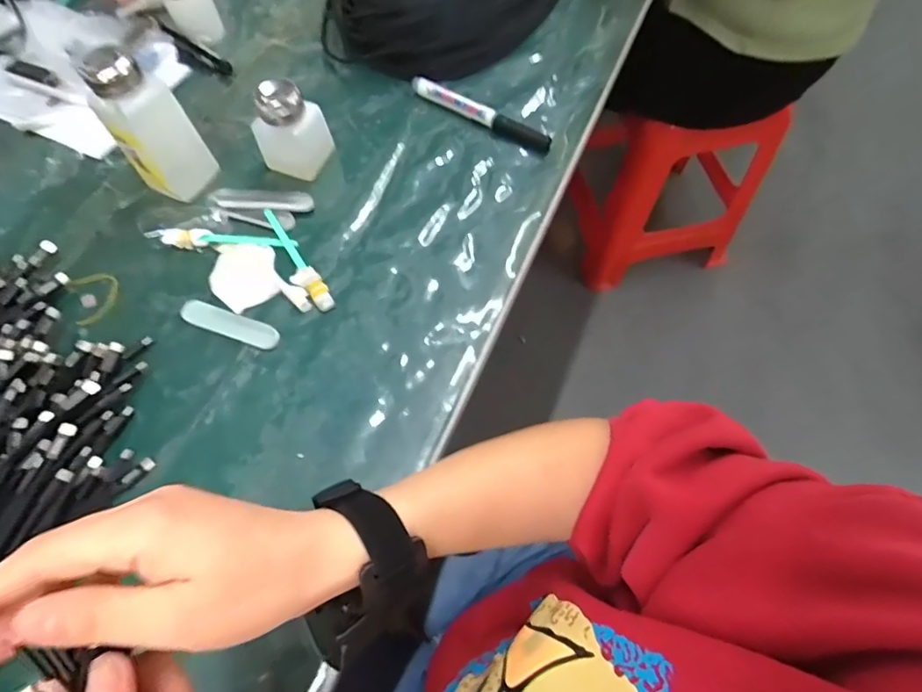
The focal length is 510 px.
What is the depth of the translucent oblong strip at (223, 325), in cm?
42.6
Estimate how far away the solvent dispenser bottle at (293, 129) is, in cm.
47.1
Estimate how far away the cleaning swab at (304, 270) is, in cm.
45.0
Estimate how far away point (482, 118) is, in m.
0.512
